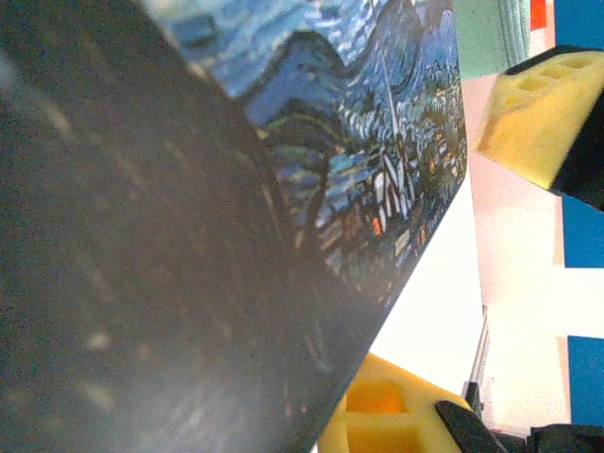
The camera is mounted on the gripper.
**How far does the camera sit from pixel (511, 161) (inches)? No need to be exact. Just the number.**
6

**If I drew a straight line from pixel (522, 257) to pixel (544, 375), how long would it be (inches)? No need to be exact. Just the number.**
9

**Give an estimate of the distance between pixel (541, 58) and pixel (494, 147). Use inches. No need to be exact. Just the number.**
2

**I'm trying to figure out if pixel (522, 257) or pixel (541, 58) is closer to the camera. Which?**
pixel (541, 58)

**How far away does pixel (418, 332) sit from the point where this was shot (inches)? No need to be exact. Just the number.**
12

